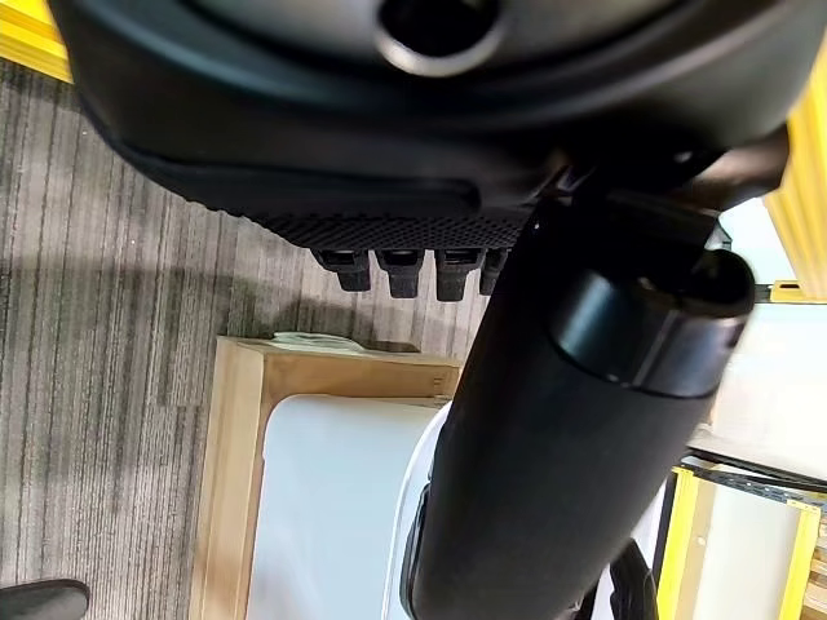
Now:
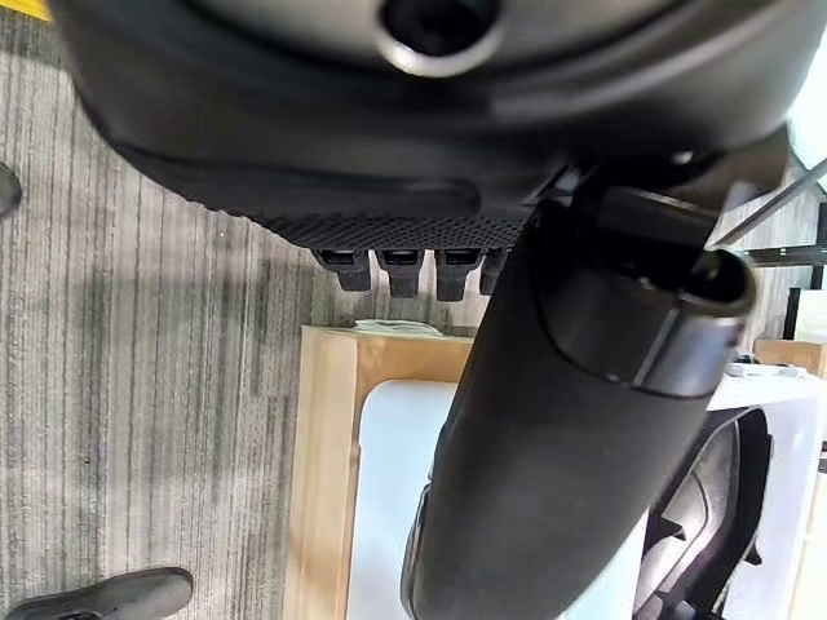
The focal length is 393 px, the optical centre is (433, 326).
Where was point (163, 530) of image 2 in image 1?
[57, 541]
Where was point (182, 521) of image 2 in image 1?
[79, 532]
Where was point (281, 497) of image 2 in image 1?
[188, 508]
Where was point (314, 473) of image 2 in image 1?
[220, 483]
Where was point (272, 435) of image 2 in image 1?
[179, 446]
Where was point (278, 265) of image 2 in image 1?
[193, 274]
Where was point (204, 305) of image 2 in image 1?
[110, 311]
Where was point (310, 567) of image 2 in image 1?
[213, 578]
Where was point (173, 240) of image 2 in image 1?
[79, 246]
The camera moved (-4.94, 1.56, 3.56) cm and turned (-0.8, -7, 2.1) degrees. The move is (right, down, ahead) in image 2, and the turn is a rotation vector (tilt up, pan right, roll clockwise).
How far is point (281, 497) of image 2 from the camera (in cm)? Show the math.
In image 1: (188, 508)
Lens distortion: small
With the camera's turn undone = (188, 508) rotated by (0.8, 7, -2.1) degrees = (258, 498)
Parallax in x = 258 - 281 = -23 px
Pixels from centre = 258 - 433 = -175 px
Depth = (focal length * move right - pixels from centre * move ahead) / parallax = (393 * (-4.94) - (-175) * 3.56) / (-23) = (-1941.42 - (-623)) / (-23) = -1318.42 / (-23) = 57.3 cm
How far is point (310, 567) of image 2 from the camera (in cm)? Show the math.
In image 1: (213, 578)
Lens distortion: small
With the camera's turn undone = (213, 578) rotated by (0.8, 7, -2.1) degrees = (282, 563)
Parallax in x = 282 - 310 = -28 px
Pixels from centre = 282 - 433 = -151 px
Depth = (focal length * move right - pixels from centre * move ahead) / parallax = (393 * (-4.94) - (-151) * 3.56) / (-28) = (-1941.42 - (-537.56)) / (-28) = -1403.86 / (-28) = 50.1 cm
